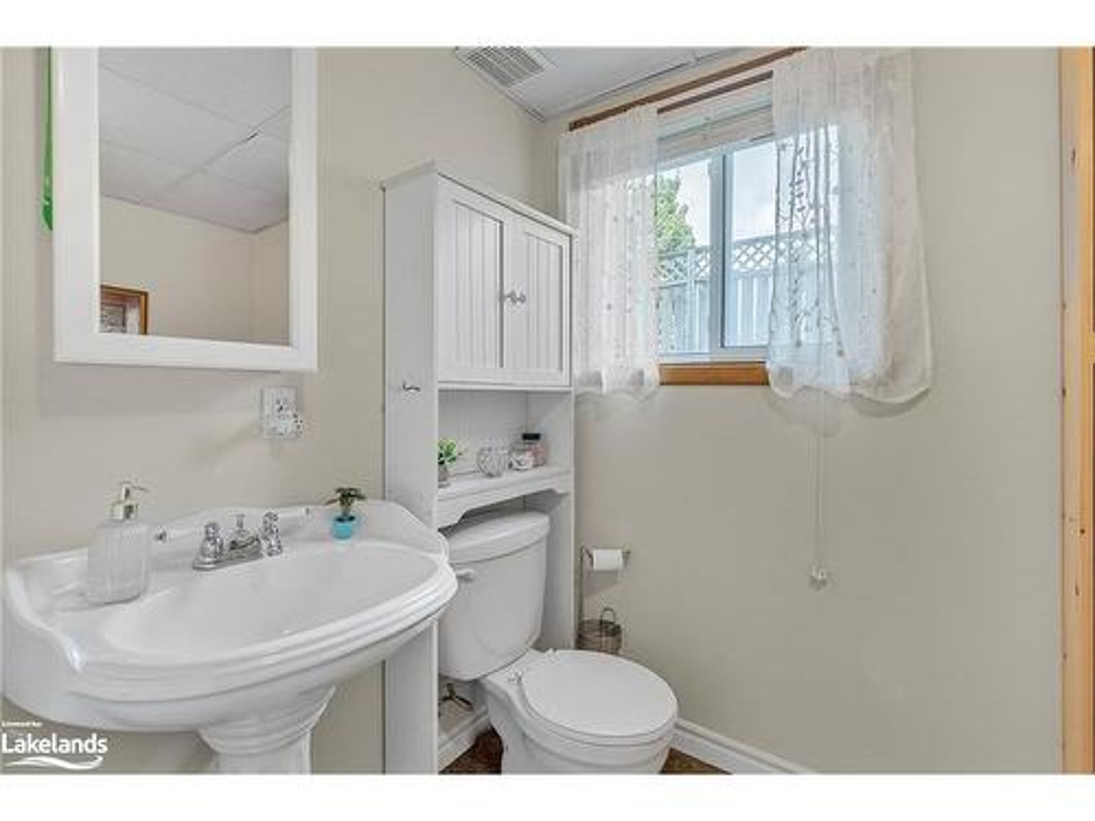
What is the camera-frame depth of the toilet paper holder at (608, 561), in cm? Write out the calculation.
Opposite edges: (582, 559), (627, 560)
Actual size across the view ≈ 14.7 cm
Apparent size = √((627 - 582)² + (560 - 559)²) = 45 px
Focal length ≈ 500 px
Depth = focal length · actual size / apparent size = 500 · 14.7 / 45 = 163.3 cm
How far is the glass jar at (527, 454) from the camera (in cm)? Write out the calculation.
Opposite edges: (527, 431), (527, 470)
Actual size across the view ≈ 12.3 cm
Apparent size = 470 - 431 = 39 px
Depth = focal length · actual size / apparent size = 500 · 12.3 / 39 = 157.7 cm
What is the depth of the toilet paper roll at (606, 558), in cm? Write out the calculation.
Opposite edges: (587, 560), (625, 560)
Actual size across the view ≈ 11.8 cm
Apparent size = 625 - 587 = 38 px
Depth = focal length · actual size / apparent size = 500 · 11.8 / 38 = 155.3 cm
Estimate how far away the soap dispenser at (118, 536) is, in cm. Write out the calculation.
Opposite edges: (127, 482), (113, 604)
Actual size across the view ≈ 18.6 cm
Apparent size = √((127 - 113)² + (604 - 482)²) = 123 px
Depth = focal length · actual size / apparent size = 500 · 18.6 / 123 = 75.6 cm
